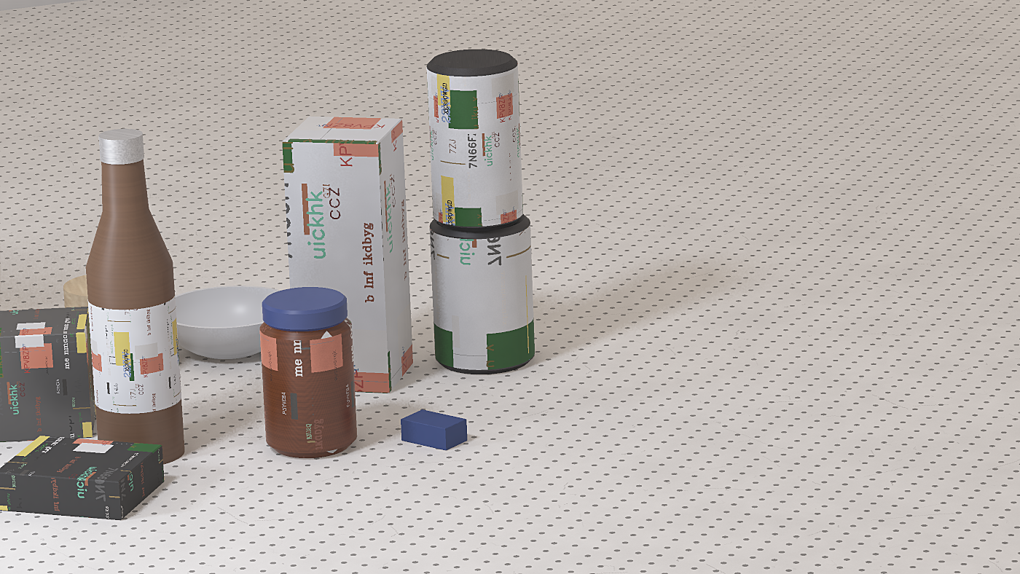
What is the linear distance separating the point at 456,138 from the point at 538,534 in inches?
14.92

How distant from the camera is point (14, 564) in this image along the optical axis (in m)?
2.56

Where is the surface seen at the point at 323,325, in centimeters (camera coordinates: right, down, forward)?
(-12.8, 2.7, 270.1)

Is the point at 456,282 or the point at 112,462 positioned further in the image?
the point at 456,282

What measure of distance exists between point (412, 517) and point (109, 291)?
0.880 feet

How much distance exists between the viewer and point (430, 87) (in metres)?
2.84

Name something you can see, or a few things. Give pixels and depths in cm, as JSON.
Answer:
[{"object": "block", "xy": [433, 430], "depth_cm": 273.6}, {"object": "bowl", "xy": [221, 320], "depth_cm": 300.0}]

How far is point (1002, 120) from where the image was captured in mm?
3523

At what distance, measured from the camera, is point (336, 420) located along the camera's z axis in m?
2.72

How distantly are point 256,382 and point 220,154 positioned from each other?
25.50 inches

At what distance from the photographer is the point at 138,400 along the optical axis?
2.71 meters

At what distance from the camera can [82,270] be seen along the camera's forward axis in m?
3.18

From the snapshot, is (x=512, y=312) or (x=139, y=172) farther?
(x=512, y=312)

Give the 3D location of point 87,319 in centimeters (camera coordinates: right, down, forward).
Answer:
(-30.0, 2.3, 279.8)

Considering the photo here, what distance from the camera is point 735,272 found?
3.11 metres

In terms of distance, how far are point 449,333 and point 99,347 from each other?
0.30 meters

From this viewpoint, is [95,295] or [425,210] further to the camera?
[425,210]

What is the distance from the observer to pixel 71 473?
263.6 cm
